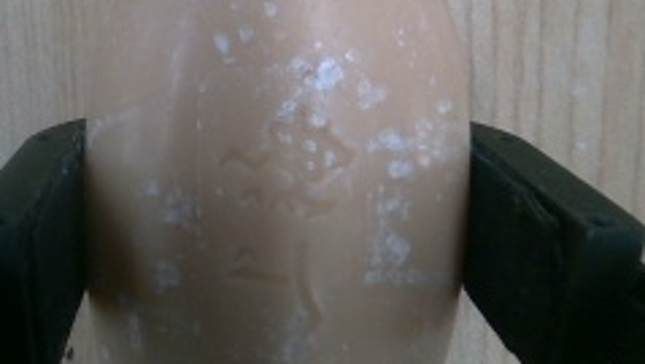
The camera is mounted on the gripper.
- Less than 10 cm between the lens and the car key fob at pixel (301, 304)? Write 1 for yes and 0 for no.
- There isn't a car key fob in this view.
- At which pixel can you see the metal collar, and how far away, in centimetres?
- I can't answer that: there isn't a metal collar in the photo.
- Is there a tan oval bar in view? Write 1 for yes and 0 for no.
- 1
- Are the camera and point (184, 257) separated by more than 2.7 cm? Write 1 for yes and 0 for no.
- 1
